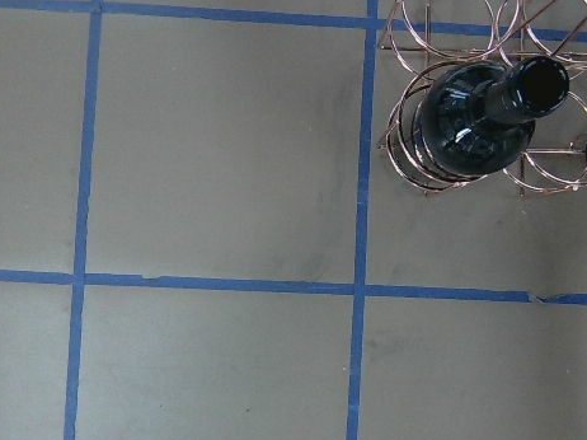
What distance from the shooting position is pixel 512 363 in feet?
1.67

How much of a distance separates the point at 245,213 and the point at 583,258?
0.31m

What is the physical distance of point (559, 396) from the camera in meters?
0.51

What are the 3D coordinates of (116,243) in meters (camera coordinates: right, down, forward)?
(-0.153, 0.021, 0.524)

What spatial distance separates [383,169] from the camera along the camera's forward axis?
0.52 m

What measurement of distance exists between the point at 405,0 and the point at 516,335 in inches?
12.45

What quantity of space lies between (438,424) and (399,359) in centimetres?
6.8

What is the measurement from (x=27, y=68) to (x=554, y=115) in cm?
46.7

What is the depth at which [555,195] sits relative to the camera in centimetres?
51.5

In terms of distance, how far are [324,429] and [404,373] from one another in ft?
0.28

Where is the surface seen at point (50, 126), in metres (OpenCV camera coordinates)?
(-0.210, -0.081, 0.530)

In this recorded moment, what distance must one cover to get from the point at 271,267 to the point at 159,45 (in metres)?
0.22

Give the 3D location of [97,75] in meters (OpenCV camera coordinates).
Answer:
(-0.170, -0.125, 0.531)

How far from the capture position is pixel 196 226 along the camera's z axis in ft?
1.71

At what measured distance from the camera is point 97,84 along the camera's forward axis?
1.741 feet

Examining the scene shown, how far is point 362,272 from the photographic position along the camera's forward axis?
0.52 meters

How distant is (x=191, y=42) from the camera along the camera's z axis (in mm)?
530

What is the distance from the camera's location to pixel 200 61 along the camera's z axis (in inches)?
20.84
